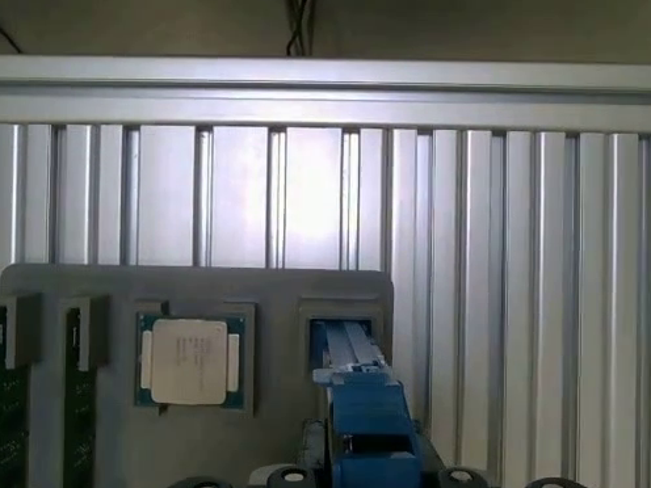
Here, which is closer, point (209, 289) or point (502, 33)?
point (209, 289)

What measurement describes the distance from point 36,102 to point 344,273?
190mm

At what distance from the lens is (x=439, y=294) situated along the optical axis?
10.88 inches

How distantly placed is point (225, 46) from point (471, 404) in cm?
102.6

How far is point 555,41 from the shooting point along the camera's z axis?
1.124 meters

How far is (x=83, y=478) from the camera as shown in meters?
0.256

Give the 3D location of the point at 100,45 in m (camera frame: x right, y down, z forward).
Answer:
(-0.490, -0.433, 1.107)

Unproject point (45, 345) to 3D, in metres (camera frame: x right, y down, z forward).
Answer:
(-0.145, 0.053, 0.266)

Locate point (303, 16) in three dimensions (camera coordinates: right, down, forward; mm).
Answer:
(-47, -497, 1116)

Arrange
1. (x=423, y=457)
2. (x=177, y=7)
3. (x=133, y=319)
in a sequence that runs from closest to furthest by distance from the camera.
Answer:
(x=423, y=457) → (x=133, y=319) → (x=177, y=7)

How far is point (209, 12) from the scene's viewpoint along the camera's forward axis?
111.3 cm

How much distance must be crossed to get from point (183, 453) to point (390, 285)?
13.9 centimetres

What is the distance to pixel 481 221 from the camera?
0.909 ft

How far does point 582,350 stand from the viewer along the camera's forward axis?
10.89 inches

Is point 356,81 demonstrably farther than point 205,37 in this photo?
No

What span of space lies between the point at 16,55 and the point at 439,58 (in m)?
0.987

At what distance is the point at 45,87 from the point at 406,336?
0.778 feet

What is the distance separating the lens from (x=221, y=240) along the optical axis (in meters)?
0.276

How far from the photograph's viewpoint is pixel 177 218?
0.276 meters

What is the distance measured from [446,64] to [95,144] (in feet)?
0.640

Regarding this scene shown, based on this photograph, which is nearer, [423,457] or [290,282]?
[423,457]

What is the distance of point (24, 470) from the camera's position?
0.264 meters

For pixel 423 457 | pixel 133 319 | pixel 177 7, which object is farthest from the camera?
pixel 177 7
